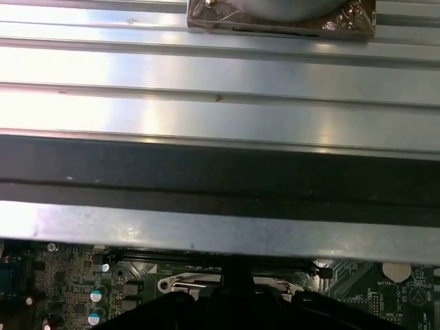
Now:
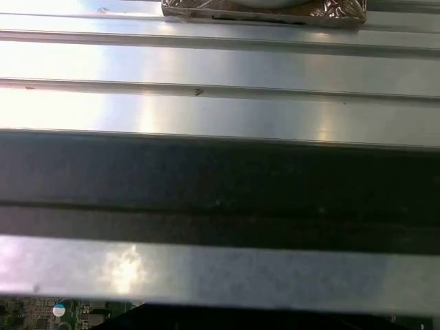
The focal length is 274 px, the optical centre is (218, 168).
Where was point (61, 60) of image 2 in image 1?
[91, 67]
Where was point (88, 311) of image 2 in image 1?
[121, 298]
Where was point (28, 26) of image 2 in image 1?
[61, 35]
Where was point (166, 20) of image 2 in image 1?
[189, 31]
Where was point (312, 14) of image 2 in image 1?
[324, 27]
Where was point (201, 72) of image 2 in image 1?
[221, 80]
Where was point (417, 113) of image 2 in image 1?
[421, 120]
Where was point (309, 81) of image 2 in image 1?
[321, 89]
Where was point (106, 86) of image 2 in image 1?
[133, 92]
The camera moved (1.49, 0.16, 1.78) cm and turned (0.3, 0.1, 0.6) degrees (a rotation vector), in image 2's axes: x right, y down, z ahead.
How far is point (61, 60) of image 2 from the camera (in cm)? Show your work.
In image 1: (91, 67)
Lens distortion: small
With the camera's turn undone = (91, 67) rotated by (-0.3, -0.1, -0.6) degrees = (90, 70)
Shift in x = 90 - 61 = 29 px
Pixels from centre = 90 - 218 = -128 px
Depth = (focal length * move right - pixels from centre * move ahead) / shift = (274 * 1.49 - (-128) * 1.78) / 29 = (408.26 - (-227.84)) / 29 = 636.1 / 29 = 21.9 cm
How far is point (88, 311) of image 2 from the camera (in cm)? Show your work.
In image 1: (121, 298)
Lens distortion: small
With the camera's turn undone = (121, 298) rotated by (-0.3, -0.1, -0.6) degrees = (122, 301)
Shift in x = 122 - 88 = 34 px
Pixels from centre = 122 - 218 = -96 px
Depth = (focal length * move right - pixels from centre * move ahead) / shift = (274 * 1.49 - (-96) * 1.78) / 34 = (408.26 - (-170.88)) / 34 = 579.14 / 34 = 17.0 cm
